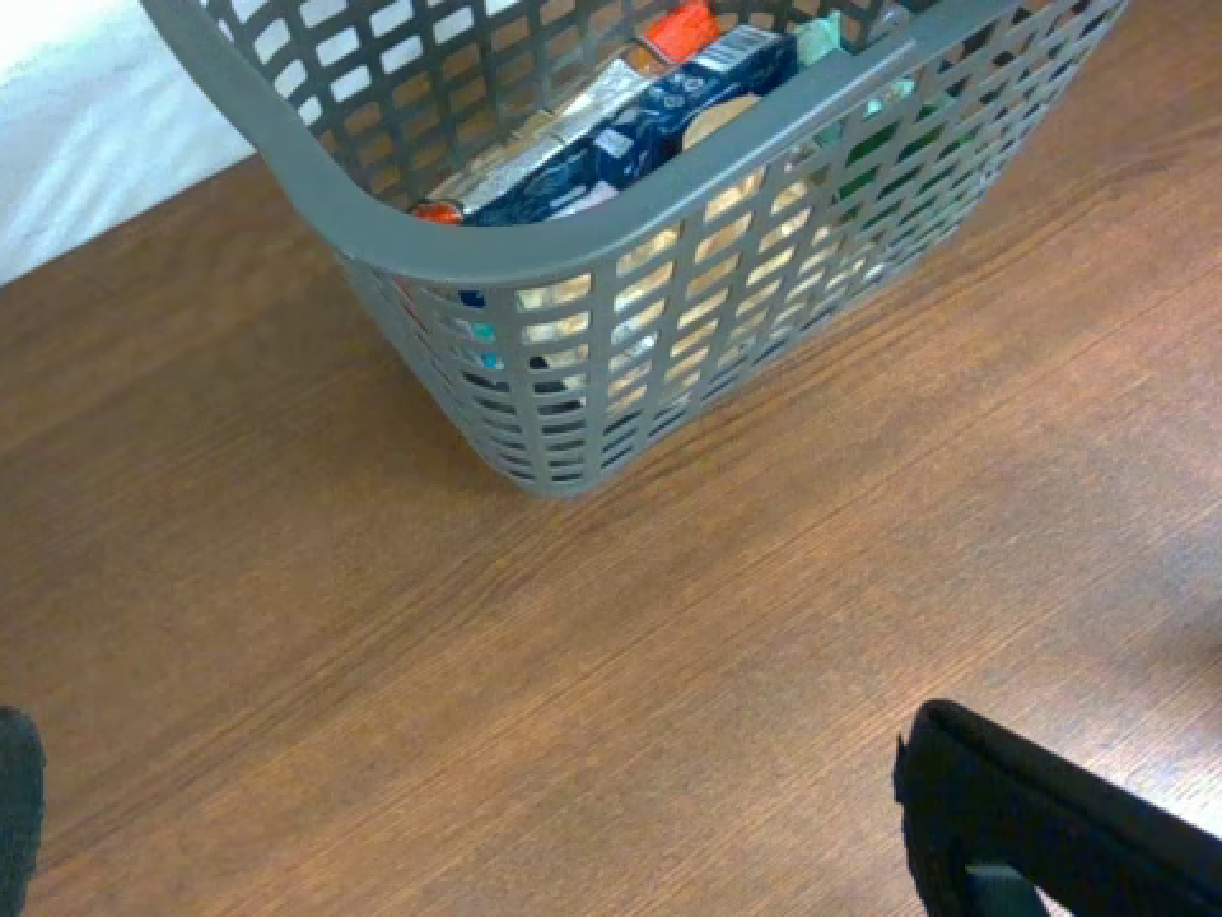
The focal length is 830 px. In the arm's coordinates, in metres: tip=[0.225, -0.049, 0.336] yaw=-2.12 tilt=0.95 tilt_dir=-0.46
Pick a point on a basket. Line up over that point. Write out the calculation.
Basket: at (594, 357)
Where the gripper would land: (579, 863)
Offset right in the picture ≈ 0.017 m
Offset up in the picture ≈ 0.165 m
Picture right, in the arm's axes = (cos(yaw), sin(yaw)) = (cos(-2.12), sin(-2.12)) = (-0.522, -0.853)
Picture up, in the arm's axes = (-sin(yaw), cos(yaw)) = (0.853, -0.522)
Move = offset right · picture right + offset up · picture up = 0.017 · (-0.522, -0.853) + 0.165 · (0.853, -0.522) = (0.132, -0.101) m
Target = tip + move = (0.225, -0.049) + (0.132, -0.101) = (0.357, -0.150) m
Distance to move = √(0.132² + (-0.101)²) = 0.166 m
Lined up to begin with (within 0.02 m)? 0.166 ≥ 0.02, so no
